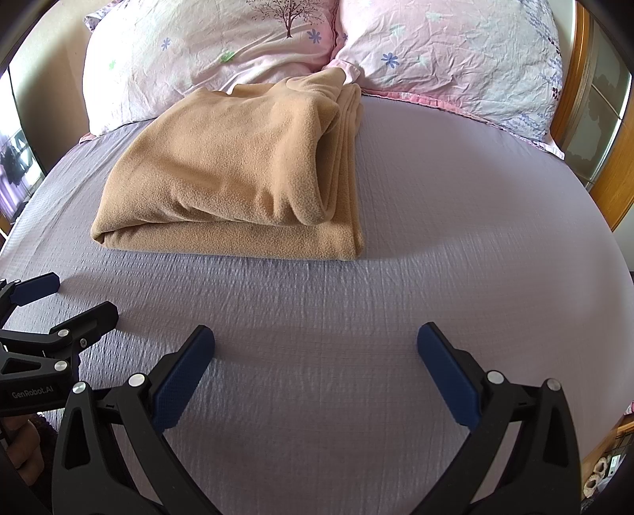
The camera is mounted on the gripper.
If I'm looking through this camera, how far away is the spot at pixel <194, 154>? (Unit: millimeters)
136
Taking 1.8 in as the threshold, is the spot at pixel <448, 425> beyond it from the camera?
Yes
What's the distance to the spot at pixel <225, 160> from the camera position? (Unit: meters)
0.130
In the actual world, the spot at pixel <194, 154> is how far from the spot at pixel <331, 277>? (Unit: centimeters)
11.8
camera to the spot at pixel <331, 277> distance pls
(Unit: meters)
0.135
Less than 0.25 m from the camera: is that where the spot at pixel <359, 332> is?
Yes
